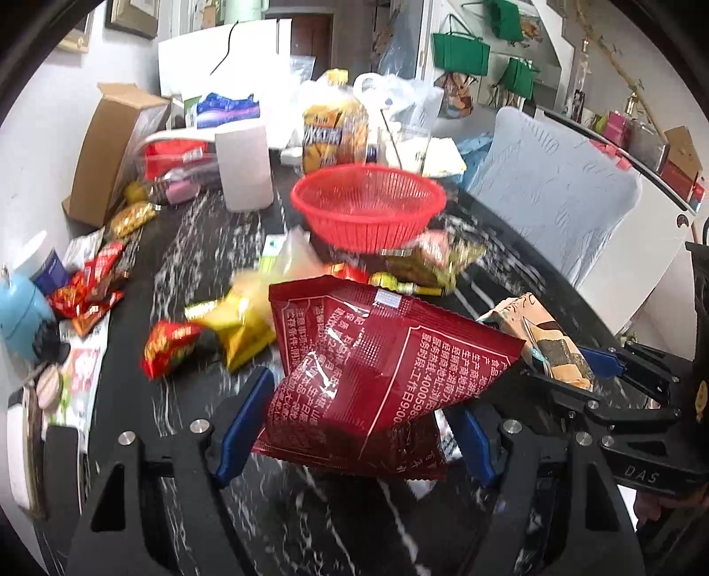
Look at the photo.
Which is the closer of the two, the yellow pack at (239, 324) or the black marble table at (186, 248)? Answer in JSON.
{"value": "yellow pack"}
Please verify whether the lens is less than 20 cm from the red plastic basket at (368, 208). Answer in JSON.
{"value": false}
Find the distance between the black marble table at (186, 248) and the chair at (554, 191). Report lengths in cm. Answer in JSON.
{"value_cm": 74.9}
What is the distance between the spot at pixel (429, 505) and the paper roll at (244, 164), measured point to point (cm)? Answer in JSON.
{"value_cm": 41.9}
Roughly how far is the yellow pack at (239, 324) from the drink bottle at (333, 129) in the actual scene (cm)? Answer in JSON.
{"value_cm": 30.8}
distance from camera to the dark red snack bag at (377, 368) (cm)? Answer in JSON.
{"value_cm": 8.4}
